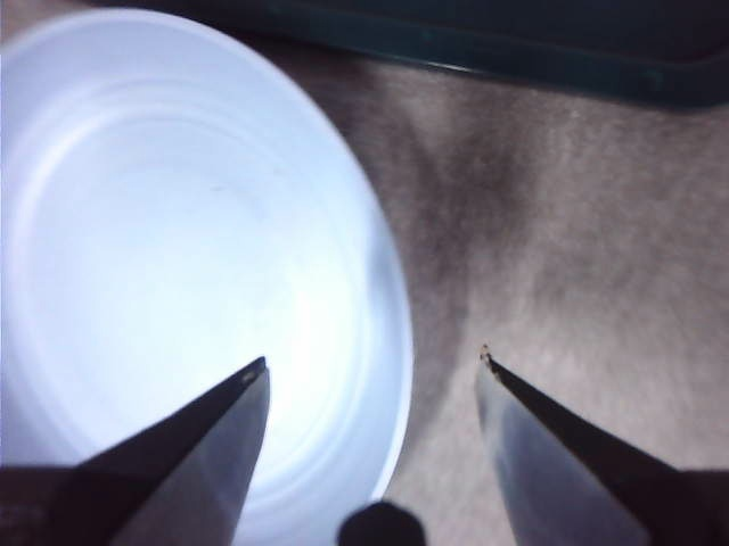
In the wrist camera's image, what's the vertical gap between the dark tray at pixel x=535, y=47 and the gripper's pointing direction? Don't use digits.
Up: three inches.

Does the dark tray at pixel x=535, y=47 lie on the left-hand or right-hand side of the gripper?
Right.

